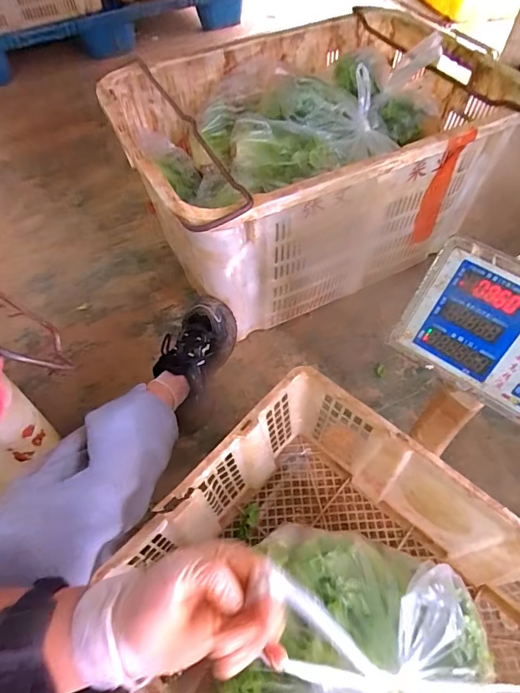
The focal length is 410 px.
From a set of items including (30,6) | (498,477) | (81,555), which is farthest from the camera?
(30,6)

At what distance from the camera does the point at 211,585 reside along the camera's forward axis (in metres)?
0.25

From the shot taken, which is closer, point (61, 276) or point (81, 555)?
point (81, 555)

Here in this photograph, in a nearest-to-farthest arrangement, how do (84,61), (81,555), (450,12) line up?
1. (81,555)
2. (84,61)
3. (450,12)

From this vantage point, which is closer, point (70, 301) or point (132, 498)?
point (132, 498)

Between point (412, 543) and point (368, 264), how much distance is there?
51.6cm

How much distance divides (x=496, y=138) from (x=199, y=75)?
1.845ft

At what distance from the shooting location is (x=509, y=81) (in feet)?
2.45

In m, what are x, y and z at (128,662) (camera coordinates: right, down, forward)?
(-0.080, 0.192, 0.251)

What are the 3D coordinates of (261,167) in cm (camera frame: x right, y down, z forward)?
(0.3, -30.1, 69.9)

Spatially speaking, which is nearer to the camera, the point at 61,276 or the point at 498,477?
the point at 498,477

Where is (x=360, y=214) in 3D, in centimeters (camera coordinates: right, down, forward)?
(17.0, -22.3, 69.5)

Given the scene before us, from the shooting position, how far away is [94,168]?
123.8cm

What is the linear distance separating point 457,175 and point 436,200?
0.05 metres

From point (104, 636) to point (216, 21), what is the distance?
2055mm

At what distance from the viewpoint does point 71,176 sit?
116.5 centimetres

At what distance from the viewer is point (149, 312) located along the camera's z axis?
0.92 metres

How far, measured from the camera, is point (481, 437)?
0.73 meters

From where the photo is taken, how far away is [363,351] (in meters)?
0.85

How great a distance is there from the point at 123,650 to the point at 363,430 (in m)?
0.35

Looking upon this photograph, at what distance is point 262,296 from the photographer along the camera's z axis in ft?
2.46

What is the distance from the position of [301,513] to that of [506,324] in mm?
364

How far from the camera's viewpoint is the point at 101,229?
3.453ft
